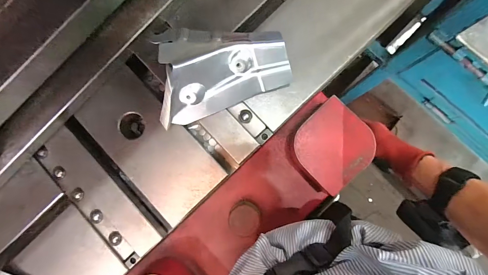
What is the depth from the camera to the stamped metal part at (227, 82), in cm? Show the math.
Edges: (165, 79), (292, 79)
Real size parallel to the image plane ≈ 19.7 cm
Size in the image = 292 − 165 = 127 px
Focal length ≈ 270 px
Distance = focal length × real size ÷ size in the image = 270 × 19.7 ÷ 127 = 41.9 cm
